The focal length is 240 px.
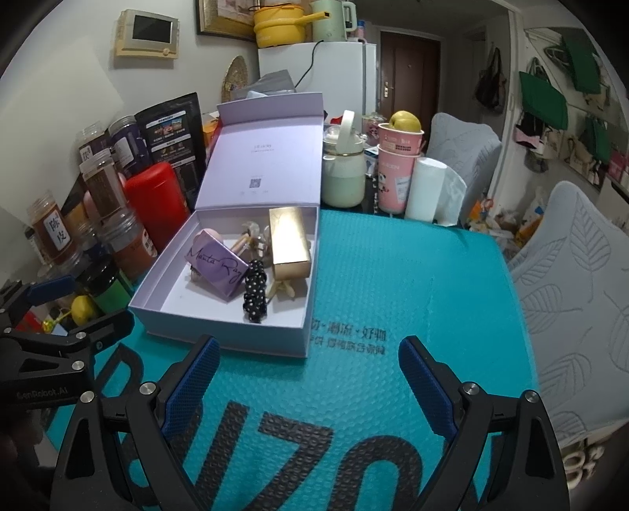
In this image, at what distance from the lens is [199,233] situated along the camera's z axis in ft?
1.041

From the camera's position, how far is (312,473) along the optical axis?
16.2 centimetres

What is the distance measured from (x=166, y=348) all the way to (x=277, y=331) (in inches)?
6.43

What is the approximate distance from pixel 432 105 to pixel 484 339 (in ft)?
12.814

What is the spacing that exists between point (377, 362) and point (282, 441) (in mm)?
130

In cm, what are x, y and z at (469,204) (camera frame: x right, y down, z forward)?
(40.8, -16.3, 50.3)

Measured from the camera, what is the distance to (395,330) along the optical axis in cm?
27.1

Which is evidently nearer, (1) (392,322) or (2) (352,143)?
(1) (392,322)

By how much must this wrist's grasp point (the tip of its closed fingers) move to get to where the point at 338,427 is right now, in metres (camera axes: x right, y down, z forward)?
(0.026, 0.116, 0.067)

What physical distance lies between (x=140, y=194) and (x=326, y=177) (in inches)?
13.34

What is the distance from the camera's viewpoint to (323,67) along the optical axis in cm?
75.3

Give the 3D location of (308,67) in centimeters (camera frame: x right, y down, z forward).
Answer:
(-0.5, -84.7, 76.0)

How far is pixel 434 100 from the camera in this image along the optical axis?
8.609ft

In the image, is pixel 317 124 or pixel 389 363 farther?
pixel 317 124

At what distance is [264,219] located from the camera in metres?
0.396

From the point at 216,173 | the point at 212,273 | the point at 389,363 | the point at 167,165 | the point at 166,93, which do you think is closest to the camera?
the point at 389,363

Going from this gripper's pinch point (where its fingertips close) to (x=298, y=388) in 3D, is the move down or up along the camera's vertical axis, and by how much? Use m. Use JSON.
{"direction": "down", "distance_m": 0.087}

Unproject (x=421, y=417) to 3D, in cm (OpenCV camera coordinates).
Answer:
(11.3, 15.1, 19.3)

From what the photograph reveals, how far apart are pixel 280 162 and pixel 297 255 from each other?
0.213 m

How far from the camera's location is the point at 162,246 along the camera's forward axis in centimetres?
38.9

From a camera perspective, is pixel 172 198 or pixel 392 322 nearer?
pixel 392 322

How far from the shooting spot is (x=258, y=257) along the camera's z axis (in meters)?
0.354

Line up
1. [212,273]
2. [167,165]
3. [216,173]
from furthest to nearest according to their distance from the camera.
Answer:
[216,173] > [167,165] > [212,273]

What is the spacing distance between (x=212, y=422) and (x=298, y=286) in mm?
203

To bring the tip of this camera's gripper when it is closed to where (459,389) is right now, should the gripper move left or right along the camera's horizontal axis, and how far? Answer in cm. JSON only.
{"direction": "right", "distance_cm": 4.7}

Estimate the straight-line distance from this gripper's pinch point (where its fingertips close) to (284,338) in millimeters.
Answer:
109

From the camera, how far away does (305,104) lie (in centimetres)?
40.8
